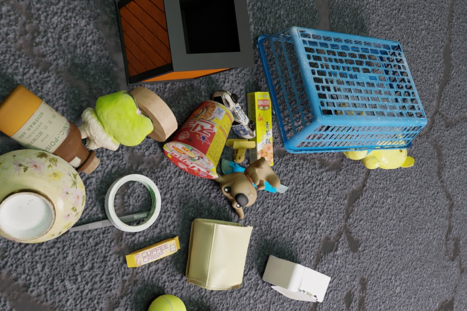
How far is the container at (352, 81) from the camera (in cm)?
93.6
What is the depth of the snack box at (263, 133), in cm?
90.3
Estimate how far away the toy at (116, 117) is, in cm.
70.0
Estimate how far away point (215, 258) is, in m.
0.782
